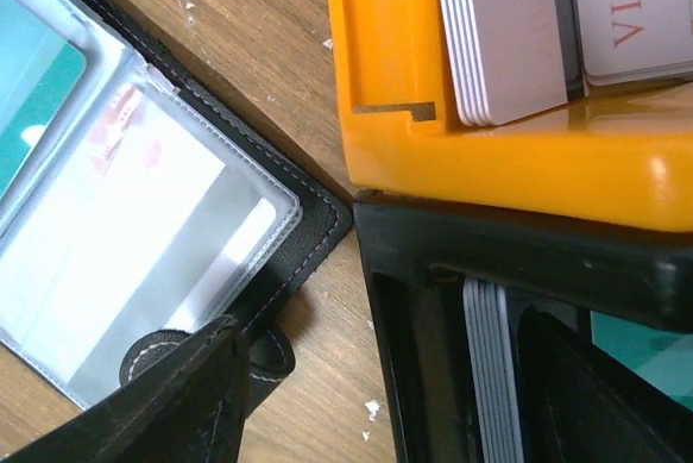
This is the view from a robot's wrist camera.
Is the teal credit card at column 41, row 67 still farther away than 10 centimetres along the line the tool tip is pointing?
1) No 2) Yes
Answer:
1
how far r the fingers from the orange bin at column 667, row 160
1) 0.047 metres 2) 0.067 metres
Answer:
2
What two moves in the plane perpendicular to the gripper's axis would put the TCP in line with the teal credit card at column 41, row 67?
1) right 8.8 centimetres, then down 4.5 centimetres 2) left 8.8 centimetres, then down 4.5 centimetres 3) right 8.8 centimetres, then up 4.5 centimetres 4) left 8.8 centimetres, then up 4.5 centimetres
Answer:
4
